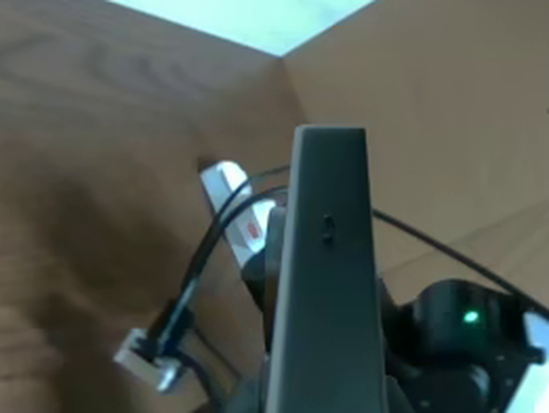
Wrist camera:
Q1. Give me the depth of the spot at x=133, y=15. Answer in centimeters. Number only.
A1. 80.2

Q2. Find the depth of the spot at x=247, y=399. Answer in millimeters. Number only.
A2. 87

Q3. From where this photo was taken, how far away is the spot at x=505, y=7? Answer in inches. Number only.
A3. 40.1

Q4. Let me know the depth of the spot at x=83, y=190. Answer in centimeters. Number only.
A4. 59.2

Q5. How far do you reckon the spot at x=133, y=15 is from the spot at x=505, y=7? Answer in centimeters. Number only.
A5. 57.2

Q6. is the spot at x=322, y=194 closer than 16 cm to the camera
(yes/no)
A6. Yes.

